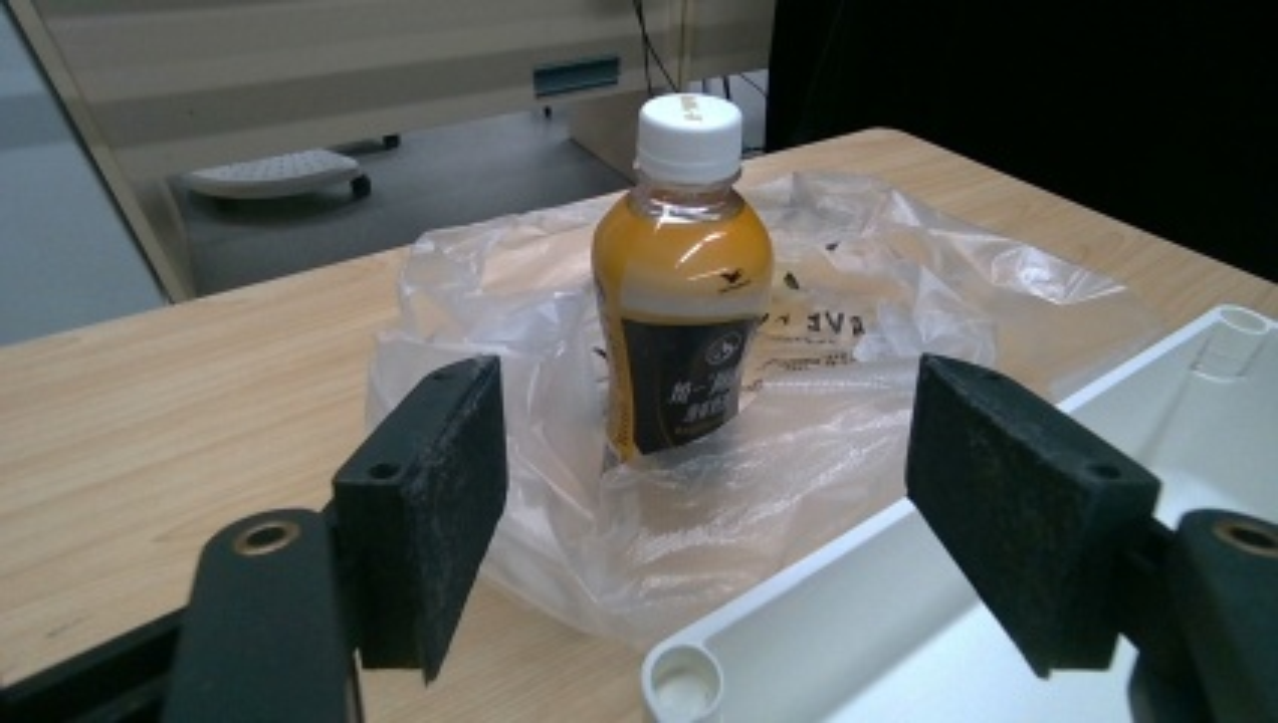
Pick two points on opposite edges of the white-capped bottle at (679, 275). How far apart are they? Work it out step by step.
True size ≈ 5.5 cm
Endpoints: (596, 283), (773, 267)
Apparent size = √((773 − 596)² + (283 − 267)²) = 178 px
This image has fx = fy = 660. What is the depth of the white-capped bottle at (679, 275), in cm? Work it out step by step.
Distance = focal length × true size / apparent size = 660 × 5.5 / 178 = 20.4 cm
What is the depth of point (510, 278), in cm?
30.1
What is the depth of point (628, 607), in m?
0.162
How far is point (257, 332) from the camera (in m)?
0.369
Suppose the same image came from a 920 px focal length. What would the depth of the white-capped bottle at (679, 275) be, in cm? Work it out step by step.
Distance = focal length × true size / apparent size = 920 × 5.5 / 178 = 28.4 cm
